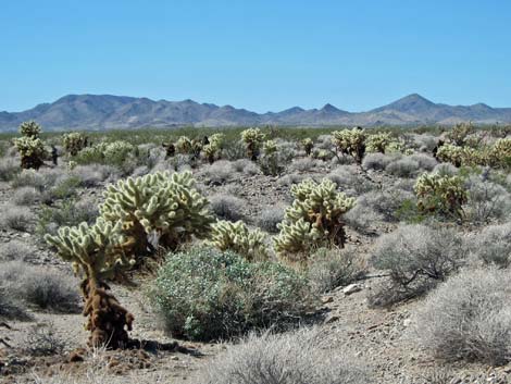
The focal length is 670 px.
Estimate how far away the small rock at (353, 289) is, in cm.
841.4
